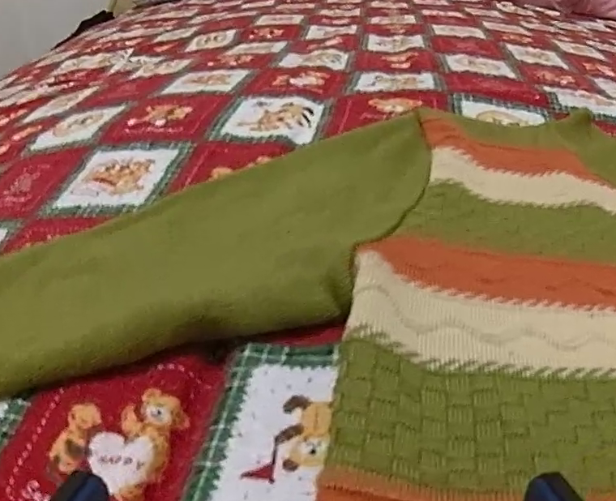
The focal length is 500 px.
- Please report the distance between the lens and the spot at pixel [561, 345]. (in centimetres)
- Seen from the camera, the spot at pixel [561, 345] lies at a depth of 17.1 cm.
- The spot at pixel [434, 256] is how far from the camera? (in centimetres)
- From the viewpoint of this photo, the spot at pixel [434, 256] is 21.6 cm away.
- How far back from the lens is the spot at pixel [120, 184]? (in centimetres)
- The camera sees the spot at pixel [120, 184] at a depth of 32.5 cm.
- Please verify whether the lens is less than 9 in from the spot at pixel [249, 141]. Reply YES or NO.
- NO
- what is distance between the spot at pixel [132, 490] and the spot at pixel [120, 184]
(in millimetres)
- The spot at pixel [132, 490] and the spot at pixel [120, 184] are 231 mm apart.
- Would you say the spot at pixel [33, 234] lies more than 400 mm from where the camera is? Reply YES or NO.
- NO
